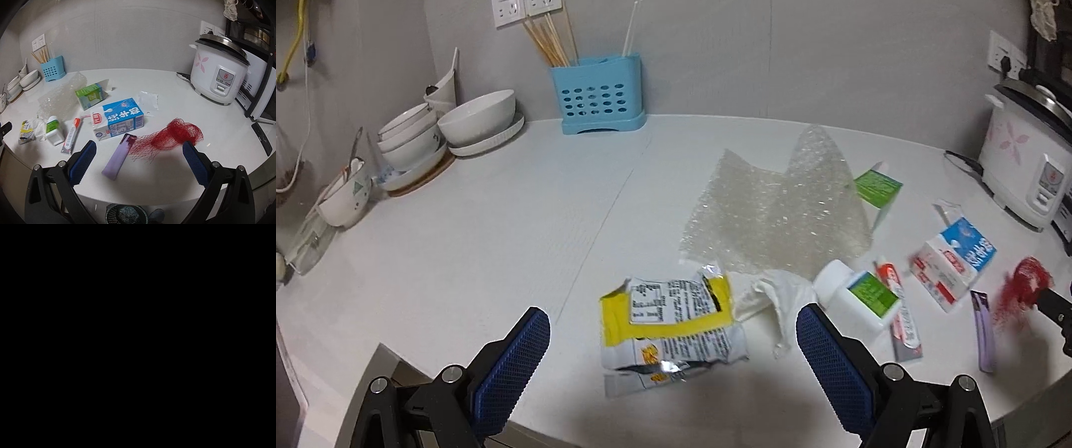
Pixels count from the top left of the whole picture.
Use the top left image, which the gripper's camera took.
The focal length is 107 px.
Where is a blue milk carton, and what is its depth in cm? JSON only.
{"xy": [119, 119], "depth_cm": 20.4}
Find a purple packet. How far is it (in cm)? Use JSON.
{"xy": [119, 156], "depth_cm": 18.5}
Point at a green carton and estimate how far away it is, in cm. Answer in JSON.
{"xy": [91, 97], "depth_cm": 27.1}
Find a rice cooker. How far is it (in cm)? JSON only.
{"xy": [219, 74], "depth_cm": 25.0}
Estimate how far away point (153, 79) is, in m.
0.43
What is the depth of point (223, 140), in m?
0.21
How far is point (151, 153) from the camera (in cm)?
19.4
